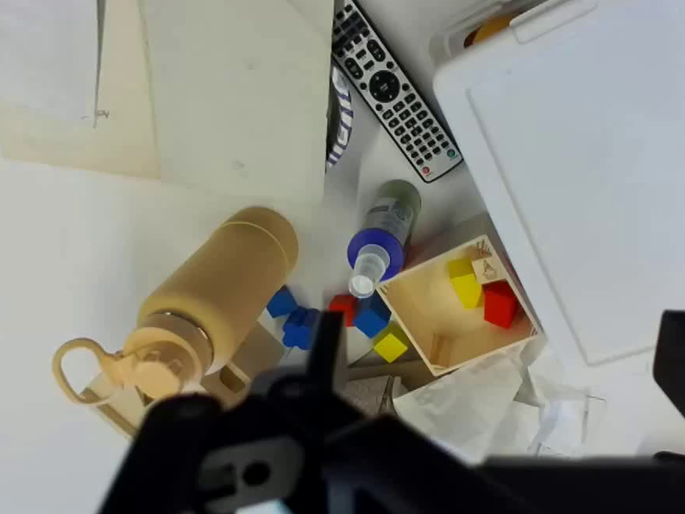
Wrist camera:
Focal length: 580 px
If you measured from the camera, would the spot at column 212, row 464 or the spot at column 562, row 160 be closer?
The spot at column 212, row 464 is closer to the camera.

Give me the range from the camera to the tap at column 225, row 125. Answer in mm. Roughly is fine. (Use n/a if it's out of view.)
n/a

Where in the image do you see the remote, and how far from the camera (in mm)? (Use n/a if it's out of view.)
column 395, row 87, 552 millimetres

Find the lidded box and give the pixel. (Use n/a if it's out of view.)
column 614, row 171

